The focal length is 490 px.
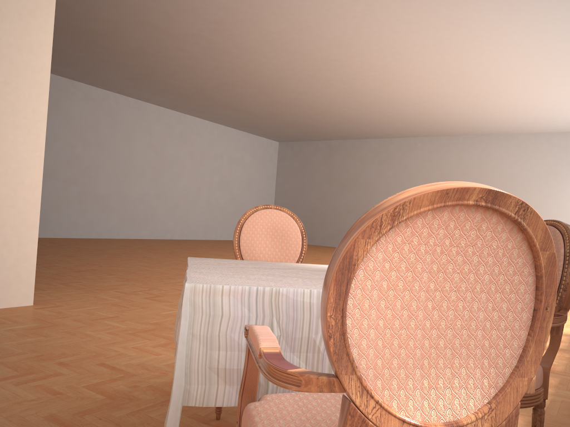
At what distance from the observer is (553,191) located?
14373 millimetres

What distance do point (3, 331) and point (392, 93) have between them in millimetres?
10093

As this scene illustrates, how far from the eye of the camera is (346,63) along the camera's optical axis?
9.61 metres

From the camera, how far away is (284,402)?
3.75 feet

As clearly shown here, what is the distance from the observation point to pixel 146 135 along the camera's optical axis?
569 inches

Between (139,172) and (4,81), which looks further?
(139,172)

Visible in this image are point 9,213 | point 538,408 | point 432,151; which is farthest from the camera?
point 432,151

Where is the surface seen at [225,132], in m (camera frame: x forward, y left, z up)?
(17.28, 2.09, 3.06)

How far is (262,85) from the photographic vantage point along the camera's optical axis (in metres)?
11.7

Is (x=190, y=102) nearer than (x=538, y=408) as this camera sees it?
No

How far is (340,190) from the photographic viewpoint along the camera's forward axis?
18.3 m

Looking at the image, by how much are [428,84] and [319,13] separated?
161 inches

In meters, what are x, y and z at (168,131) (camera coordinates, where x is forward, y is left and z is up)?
(15.15, 3.58, 2.70)

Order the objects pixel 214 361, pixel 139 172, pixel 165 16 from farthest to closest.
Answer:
1. pixel 139 172
2. pixel 165 16
3. pixel 214 361

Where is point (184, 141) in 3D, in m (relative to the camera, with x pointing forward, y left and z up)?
(15.72, 3.20, 2.49)

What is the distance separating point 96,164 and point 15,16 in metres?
9.77

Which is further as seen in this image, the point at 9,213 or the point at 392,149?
the point at 392,149

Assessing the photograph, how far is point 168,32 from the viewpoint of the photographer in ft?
28.4

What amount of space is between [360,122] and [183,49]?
22.7ft

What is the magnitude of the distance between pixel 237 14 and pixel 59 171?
277 inches

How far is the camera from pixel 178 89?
12.7m

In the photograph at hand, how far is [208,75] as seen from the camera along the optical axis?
11.1 m

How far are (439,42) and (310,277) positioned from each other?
7.76m
